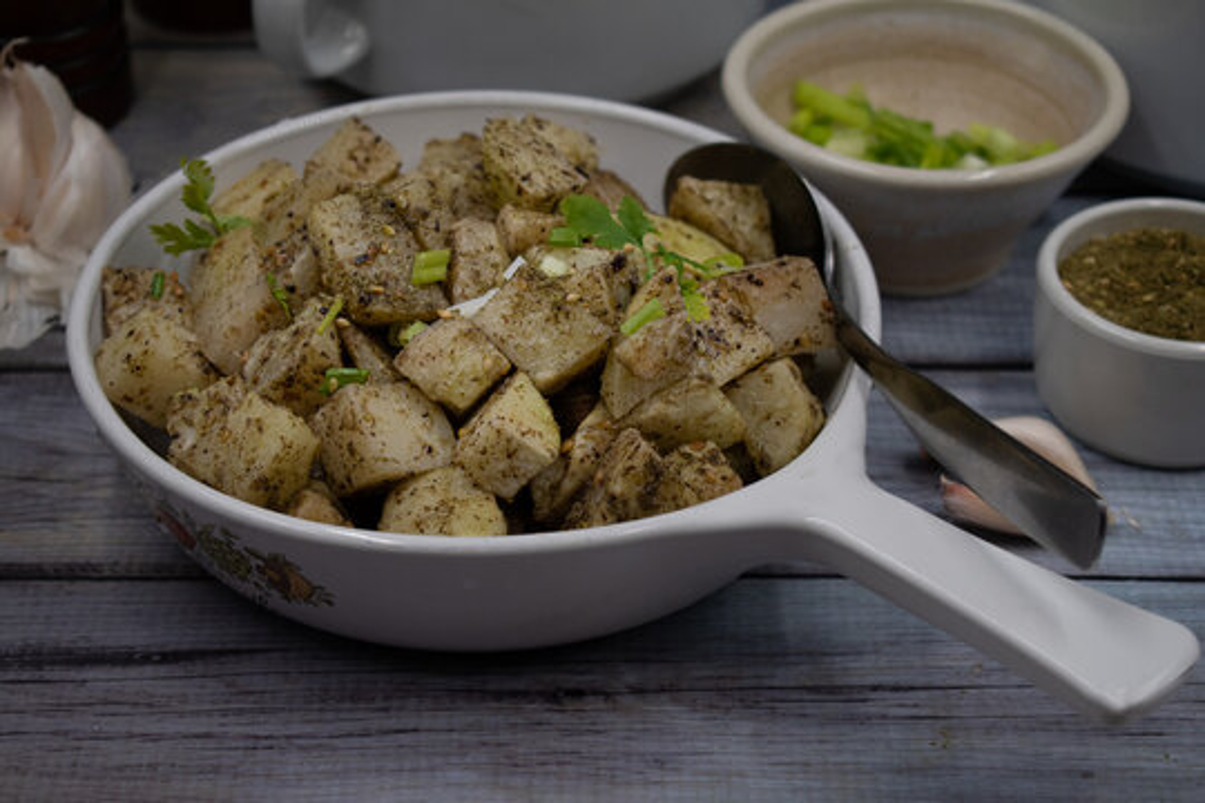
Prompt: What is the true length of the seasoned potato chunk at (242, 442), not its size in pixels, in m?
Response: 0.035

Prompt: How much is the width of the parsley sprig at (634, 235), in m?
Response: 0.029

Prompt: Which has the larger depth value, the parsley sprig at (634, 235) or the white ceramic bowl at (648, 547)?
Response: parsley sprig

